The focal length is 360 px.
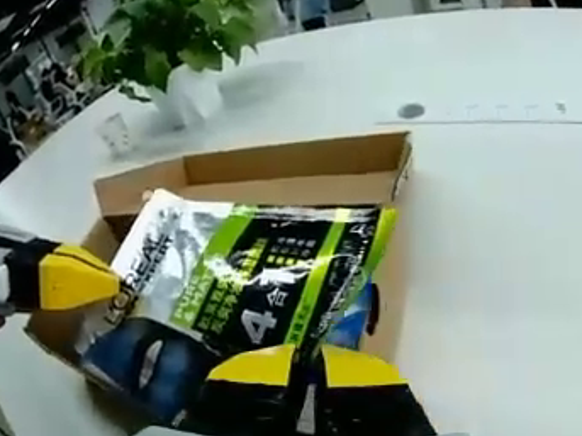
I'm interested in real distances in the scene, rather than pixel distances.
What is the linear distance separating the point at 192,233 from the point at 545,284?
0.814 feet

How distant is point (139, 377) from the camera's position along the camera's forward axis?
5.99 inches

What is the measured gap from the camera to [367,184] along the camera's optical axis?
34.6 cm

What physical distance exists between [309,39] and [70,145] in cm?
86.5

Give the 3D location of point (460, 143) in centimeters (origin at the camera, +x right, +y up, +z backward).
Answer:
(19.5, 8.3, -37.4)

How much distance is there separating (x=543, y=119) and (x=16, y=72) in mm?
6653

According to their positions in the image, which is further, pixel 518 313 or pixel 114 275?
pixel 518 313

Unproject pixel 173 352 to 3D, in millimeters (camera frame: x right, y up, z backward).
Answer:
(-54, -63, -153)

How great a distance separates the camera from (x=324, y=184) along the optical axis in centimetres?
36.9

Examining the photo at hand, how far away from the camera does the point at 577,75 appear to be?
38.7cm

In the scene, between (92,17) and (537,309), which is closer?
(537,309)

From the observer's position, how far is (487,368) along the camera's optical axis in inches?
7.73

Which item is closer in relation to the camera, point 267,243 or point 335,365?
point 335,365

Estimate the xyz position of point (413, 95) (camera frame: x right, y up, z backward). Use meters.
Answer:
(0.183, 0.180, -0.492)

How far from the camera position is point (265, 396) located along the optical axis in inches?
3.18

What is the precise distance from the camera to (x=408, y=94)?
502mm

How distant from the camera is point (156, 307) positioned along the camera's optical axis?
171mm

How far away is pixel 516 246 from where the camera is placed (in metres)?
0.25

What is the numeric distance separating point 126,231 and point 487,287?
33.5 centimetres

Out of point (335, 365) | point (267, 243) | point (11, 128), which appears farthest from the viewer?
point (11, 128)

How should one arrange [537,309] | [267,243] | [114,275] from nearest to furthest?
[267,243], [114,275], [537,309]

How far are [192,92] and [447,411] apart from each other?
674 millimetres

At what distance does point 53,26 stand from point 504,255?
680.8 centimetres
